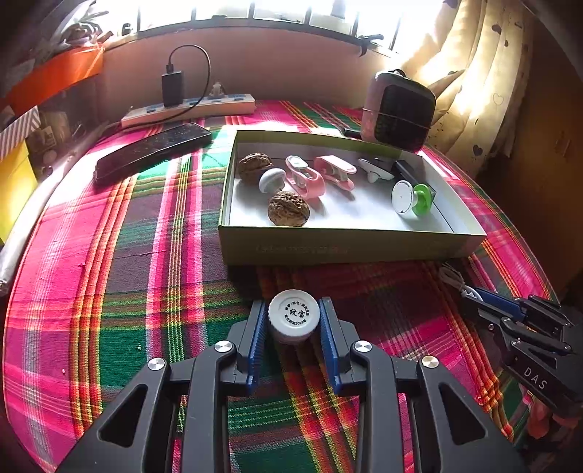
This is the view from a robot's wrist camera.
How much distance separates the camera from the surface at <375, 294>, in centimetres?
About 14.6 cm.

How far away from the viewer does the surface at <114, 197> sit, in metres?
About 0.172 m.

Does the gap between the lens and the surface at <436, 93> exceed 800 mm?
No.

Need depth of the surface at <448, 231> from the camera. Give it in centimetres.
About 20.7 cm.

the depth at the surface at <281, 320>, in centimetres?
About 10.8 cm.

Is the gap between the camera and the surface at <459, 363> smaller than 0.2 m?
Yes.

